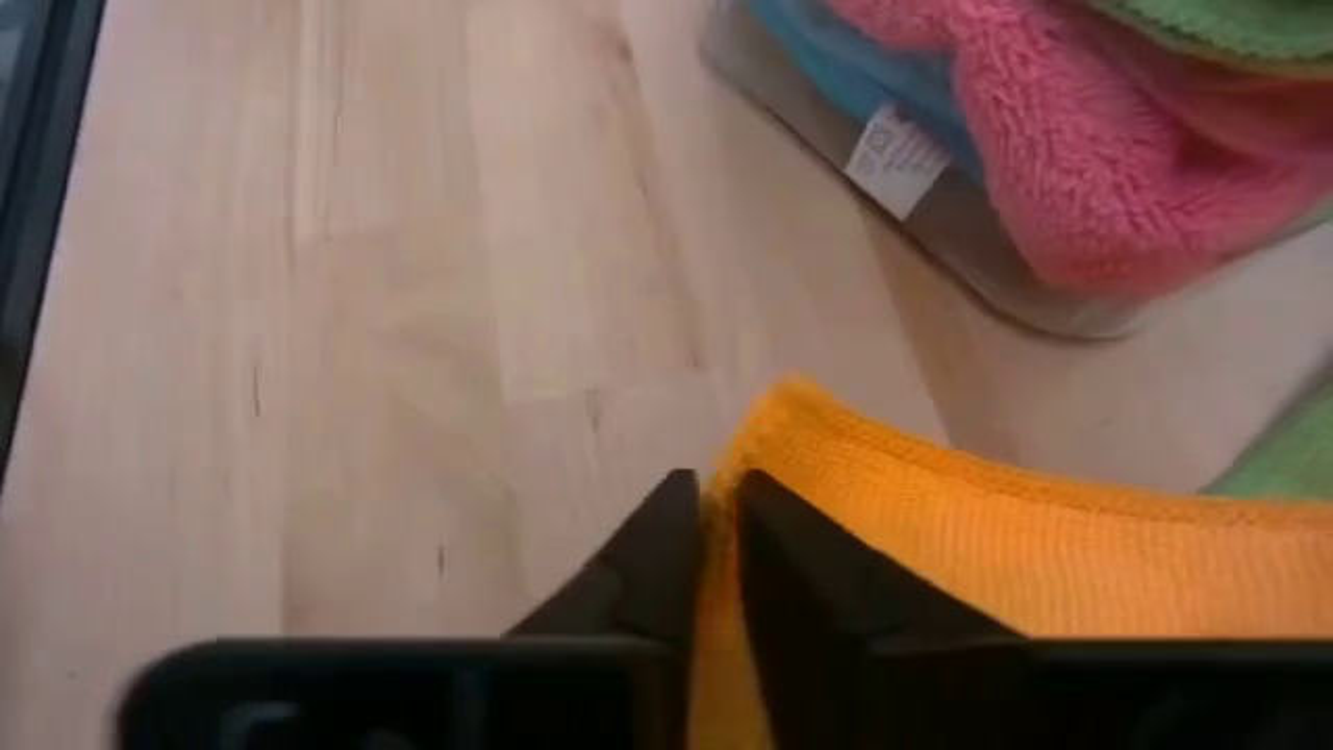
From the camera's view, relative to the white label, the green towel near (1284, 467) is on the right.
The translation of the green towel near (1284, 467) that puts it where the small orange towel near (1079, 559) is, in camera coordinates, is 1.9 in left, 0.6 in down and 0.4 in back.
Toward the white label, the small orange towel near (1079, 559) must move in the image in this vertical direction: up.
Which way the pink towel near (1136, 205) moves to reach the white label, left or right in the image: left.
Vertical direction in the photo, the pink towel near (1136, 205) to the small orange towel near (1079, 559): down.
